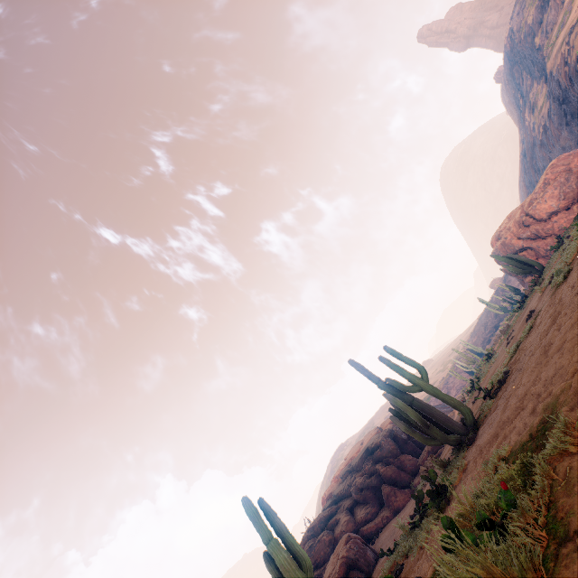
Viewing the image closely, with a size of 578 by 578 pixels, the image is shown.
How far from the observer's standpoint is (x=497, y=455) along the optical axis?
366 centimetres

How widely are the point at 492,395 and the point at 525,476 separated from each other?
295 inches

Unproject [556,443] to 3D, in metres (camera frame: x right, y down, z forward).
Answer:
(1.89, 1.09, 2.04)

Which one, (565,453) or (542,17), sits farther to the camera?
(542,17)

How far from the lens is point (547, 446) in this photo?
2193 mm

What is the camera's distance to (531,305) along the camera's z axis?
13.0 metres

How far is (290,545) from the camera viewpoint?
7062 millimetres

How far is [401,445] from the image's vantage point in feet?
58.9

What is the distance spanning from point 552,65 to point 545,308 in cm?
4725

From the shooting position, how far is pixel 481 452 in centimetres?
500

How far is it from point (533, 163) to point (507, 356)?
6038cm

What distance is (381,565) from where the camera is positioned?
984 centimetres

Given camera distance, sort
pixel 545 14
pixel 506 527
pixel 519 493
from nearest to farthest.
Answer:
pixel 506 527 → pixel 519 493 → pixel 545 14

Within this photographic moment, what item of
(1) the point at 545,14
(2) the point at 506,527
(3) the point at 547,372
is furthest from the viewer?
(1) the point at 545,14

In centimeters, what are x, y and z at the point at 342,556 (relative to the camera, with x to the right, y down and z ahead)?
(214, 1067, 1152)

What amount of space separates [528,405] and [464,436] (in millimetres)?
4857

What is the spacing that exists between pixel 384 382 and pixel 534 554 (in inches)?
317

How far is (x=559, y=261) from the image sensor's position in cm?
1188

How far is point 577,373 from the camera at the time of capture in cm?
271

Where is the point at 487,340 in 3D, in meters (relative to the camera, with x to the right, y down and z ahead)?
(41.33, 10.83, 60.25)

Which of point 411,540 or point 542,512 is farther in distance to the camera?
point 411,540

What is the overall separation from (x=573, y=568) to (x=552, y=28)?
66396 mm

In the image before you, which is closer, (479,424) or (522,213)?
(479,424)
